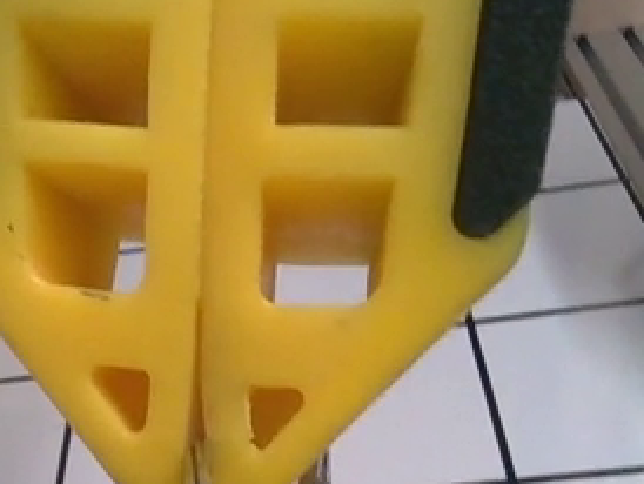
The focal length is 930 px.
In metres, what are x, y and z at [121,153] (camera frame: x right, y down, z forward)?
(-0.016, -0.007, 0.074)

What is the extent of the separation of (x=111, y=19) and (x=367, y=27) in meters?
0.02

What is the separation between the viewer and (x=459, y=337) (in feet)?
1.52

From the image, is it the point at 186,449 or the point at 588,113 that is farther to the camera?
the point at 588,113

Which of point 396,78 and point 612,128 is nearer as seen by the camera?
point 396,78

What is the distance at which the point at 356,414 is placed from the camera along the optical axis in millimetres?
78

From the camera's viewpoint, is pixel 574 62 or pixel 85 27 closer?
pixel 85 27

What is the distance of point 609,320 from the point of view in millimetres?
463

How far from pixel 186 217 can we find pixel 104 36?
0.02 metres

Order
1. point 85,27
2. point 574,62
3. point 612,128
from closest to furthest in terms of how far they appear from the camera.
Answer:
1. point 85,27
2. point 612,128
3. point 574,62

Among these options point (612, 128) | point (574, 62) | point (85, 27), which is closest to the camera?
point (85, 27)

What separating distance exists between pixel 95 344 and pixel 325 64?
0.097 feet

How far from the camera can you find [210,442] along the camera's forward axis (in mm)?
79

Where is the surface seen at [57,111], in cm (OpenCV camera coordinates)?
(-2.3, -1.1, 7.9)

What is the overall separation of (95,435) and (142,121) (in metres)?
0.03

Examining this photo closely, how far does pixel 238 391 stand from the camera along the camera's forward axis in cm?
7.8

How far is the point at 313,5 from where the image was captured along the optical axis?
7.2 centimetres

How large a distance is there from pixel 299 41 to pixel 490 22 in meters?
0.01

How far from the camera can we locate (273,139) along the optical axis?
0.07 m

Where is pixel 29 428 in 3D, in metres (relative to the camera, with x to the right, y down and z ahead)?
(-0.145, 0.092, 0.442)

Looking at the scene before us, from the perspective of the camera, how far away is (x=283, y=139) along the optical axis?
0.07 meters

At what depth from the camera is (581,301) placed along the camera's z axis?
1.559 ft
